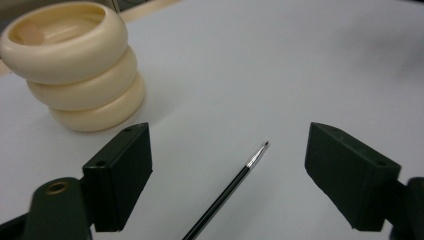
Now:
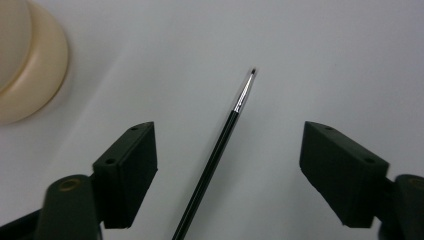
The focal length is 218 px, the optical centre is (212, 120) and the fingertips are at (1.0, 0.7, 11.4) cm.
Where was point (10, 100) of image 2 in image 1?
[93, 116]
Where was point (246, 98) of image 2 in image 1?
[258, 159]
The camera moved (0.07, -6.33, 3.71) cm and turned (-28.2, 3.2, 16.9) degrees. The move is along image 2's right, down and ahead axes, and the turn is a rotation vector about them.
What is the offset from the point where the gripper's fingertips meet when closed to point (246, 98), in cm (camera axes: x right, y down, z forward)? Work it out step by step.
Same point in image 1: (258, 159)
Lens distortion: small
Without the rotation = (258, 159) rotated by (28.2, -3.2, -16.9) degrees = (241, 36)
Shift in y = 36 - 98 = -62 px
Pixels from centre = 36 - 120 = -84 px
Depth = (focal length · move down - pixels from centre · move ahead) / shift = (218 · (-6.33) - (-84) · 3.71) / (-62) = (-1379.94 - (-311.64)) / (-62) = -1068.3 / (-62) = 17.2 cm
Right of the camera = (x - centre x) · depth / focal length = (246 - 212) · 17.2 / 218 = 2.7 cm
Down from the camera = (y - centre y) · depth / focal length = (98 - 120) · 17.2 / 218 = -1.7 cm
Offset = (right, down, depth) - fingertips = (2.7, -1.7, 17.2) - (1.0, 0.7, 11.4) = (1.7, -2.4, 5.8) cm
Would the fingertips close on that exact spot? no
